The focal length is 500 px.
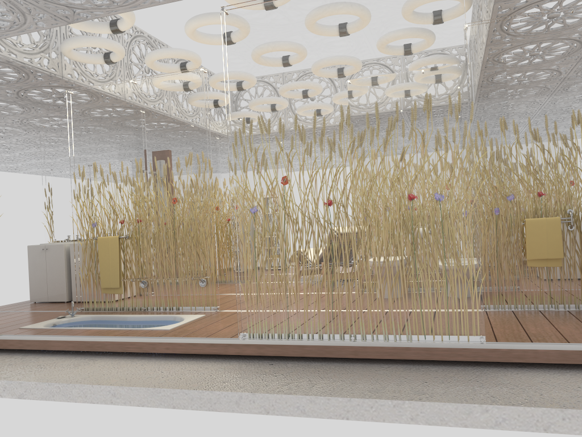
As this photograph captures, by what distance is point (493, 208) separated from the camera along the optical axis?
4.51m

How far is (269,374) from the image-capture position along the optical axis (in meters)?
3.54

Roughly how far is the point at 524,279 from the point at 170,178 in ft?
12.0

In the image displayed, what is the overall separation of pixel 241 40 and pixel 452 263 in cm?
229

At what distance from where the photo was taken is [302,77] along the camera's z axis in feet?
12.3

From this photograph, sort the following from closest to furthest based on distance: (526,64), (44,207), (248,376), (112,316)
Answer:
(248,376)
(526,64)
(112,316)
(44,207)

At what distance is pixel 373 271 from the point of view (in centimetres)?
359

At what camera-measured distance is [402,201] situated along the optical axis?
353 cm

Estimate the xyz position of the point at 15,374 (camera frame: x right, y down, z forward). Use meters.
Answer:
(-2.13, 1.21, 3.91)

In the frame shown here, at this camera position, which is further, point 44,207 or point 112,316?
point 44,207

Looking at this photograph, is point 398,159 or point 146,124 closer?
point 398,159

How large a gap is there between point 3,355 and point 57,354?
1.78 ft

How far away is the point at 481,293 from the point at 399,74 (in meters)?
1.61

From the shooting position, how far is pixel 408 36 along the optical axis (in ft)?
11.5

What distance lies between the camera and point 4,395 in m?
3.76

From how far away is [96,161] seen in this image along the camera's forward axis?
581cm

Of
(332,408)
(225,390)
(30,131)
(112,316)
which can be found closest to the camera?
(332,408)

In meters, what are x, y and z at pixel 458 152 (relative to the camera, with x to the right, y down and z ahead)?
(1.13, -0.45, 3.42)

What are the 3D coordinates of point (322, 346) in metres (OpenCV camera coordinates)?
(0.23, 0.94, 3.73)

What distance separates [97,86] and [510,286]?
4.87 m

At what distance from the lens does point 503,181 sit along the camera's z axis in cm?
449

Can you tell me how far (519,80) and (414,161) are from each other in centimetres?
170
